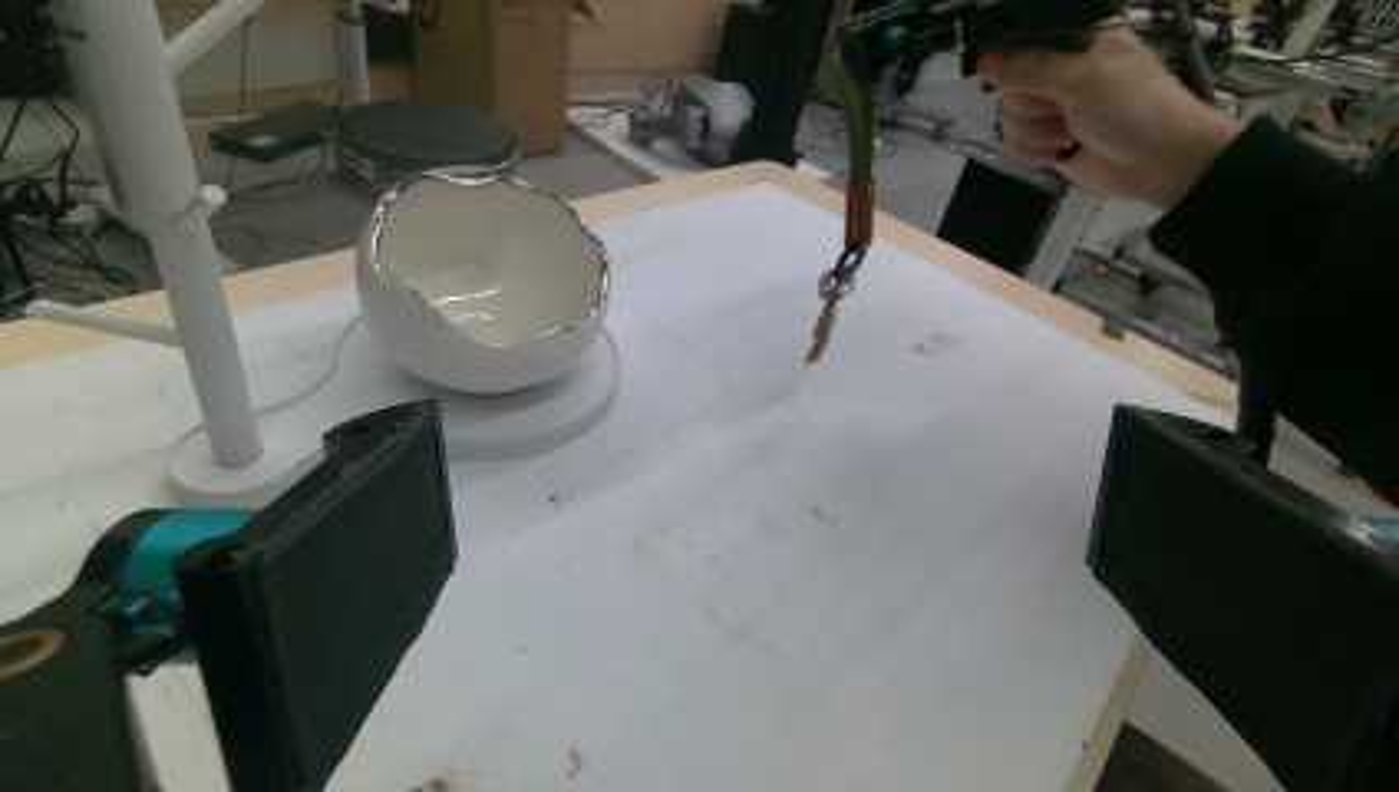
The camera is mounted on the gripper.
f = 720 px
the white eggshell-shaped bowl located at (483, 278) width, estimated (inches): 5.1
the white eggshell-shaped bowl located at (483, 278) z distance from camera (inches): 17.3
